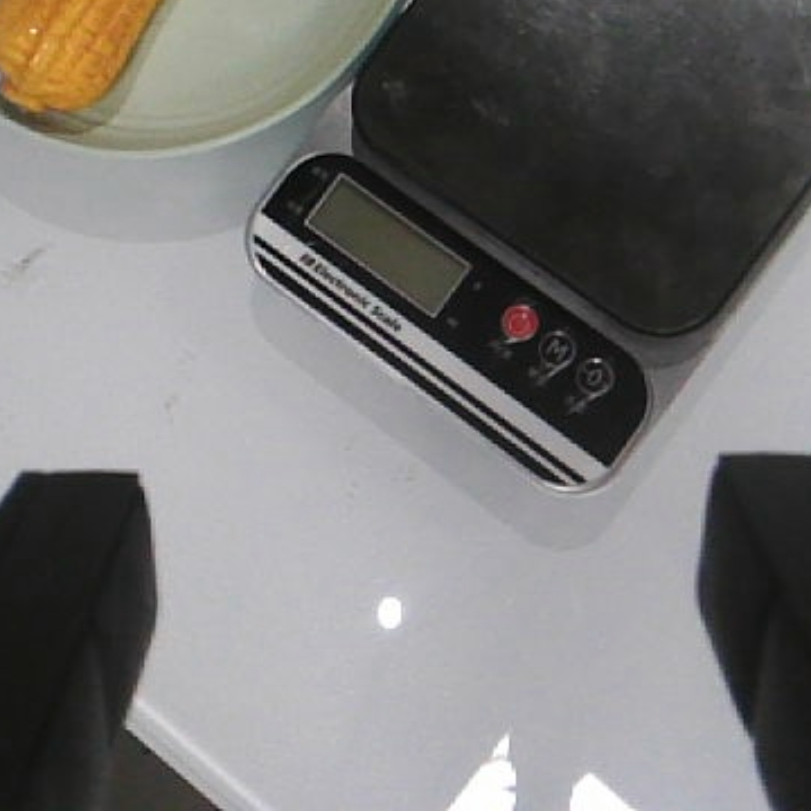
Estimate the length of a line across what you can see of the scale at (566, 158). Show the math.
Real size ≈ 13.7 cm
Edges: (409, 2), (768, 257)
Apparent size = √((768 − 409)² + (257 − 2)²) = 440 px
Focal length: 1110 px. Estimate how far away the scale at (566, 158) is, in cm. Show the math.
Depth = focal length × real size / apparent size = 1110 × 13.7 / 440 = 34.6 cm
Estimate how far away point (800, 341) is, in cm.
36.6
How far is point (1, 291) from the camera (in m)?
0.40
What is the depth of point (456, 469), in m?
0.37
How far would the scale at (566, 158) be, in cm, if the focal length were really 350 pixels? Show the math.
Depth = focal length × real size / apparent size = 350 × 13.7 / 440 = 10.9 cm
